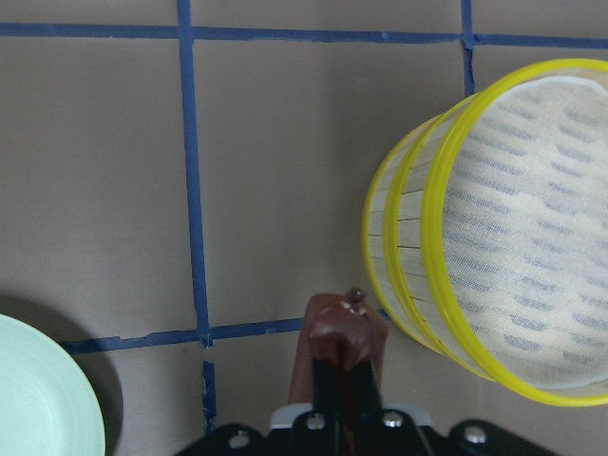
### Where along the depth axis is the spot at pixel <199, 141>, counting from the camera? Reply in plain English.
The spot at pixel <199, 141> lies at roughly 0.352 m from the camera.

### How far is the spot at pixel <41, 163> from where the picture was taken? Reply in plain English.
The distance from the camera to the spot at pixel <41, 163> is 0.330 m.

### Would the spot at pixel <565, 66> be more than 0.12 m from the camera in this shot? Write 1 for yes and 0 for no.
1

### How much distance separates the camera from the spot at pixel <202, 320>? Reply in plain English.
Along the camera's viewing axis, the spot at pixel <202, 320> is 0.351 m out.

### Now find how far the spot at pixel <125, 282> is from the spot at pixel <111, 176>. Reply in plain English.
The distance of the spot at pixel <111, 176> from the spot at pixel <125, 282> is about 0.083 m.

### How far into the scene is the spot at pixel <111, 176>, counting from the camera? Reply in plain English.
The spot at pixel <111, 176> is at a depth of 0.339 m.

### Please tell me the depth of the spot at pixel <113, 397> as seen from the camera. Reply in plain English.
The depth of the spot at pixel <113, 397> is 0.337 m.

